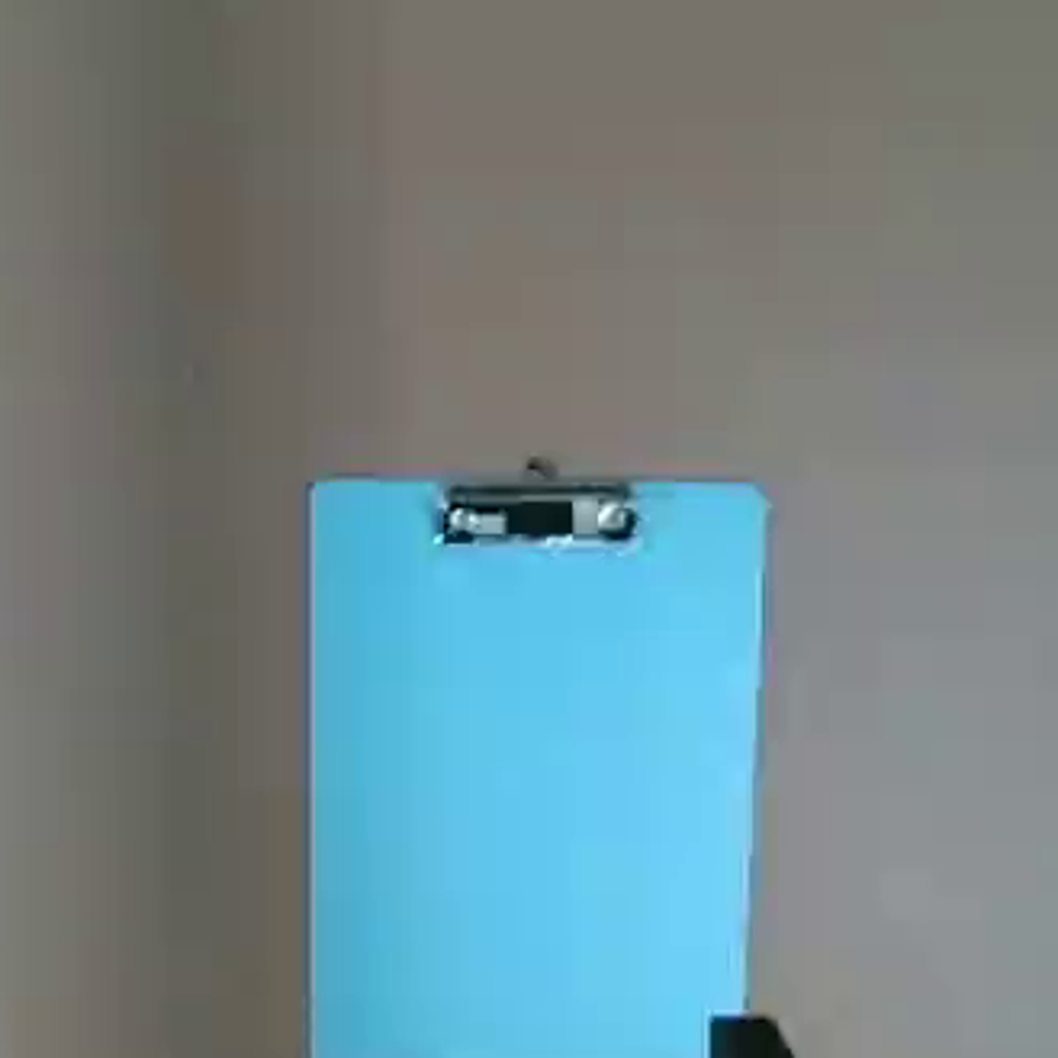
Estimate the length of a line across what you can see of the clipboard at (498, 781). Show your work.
Real size ≈ 22.3 cm
Edges: (313, 781), (757, 781)
Apparent size = 757 - 313 = 444 px
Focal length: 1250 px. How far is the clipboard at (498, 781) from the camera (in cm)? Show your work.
Distance = focal length * real size / apparent size = 1250 * 22.3 / 444 = 62.8 cm
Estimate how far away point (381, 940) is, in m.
0.62
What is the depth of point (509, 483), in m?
0.60
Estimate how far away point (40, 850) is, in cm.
61.5
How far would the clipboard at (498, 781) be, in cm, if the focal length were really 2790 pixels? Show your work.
Distance = focal length * real size / apparent size = 2790 * 22.3 / 444 = 140.1 cm
